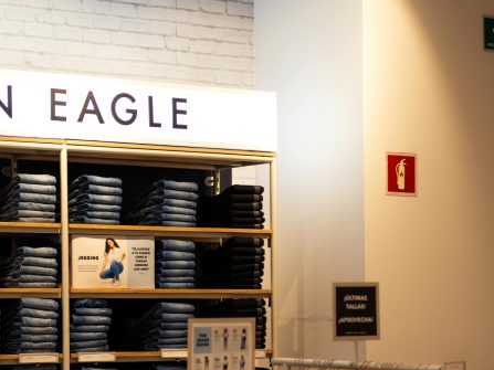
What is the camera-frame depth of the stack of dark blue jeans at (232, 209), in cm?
684.4
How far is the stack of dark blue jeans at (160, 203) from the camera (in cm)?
675.4
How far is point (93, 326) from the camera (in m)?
6.461
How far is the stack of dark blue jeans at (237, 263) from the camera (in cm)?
682.4
